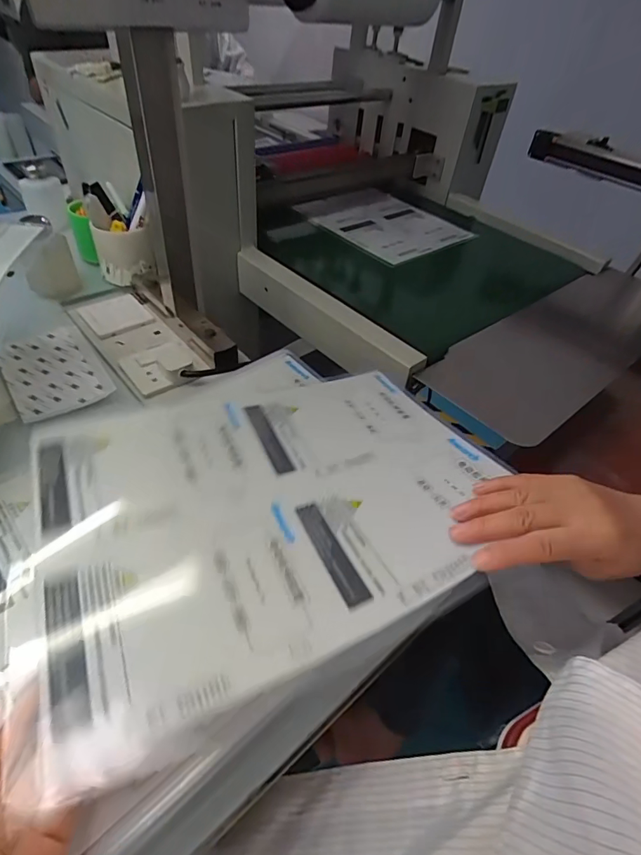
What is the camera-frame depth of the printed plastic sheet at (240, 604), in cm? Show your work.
Opposite edges: (33, 470), (505, 470)
Actual size parallel to the image plane: about 40.2 cm
Size in pixels = 505 - 33 = 472 px
Focal length: about 440 px
Depth = focal length * actual size / size in pixels = 440 * 40.2 / 472 = 37.5 cm
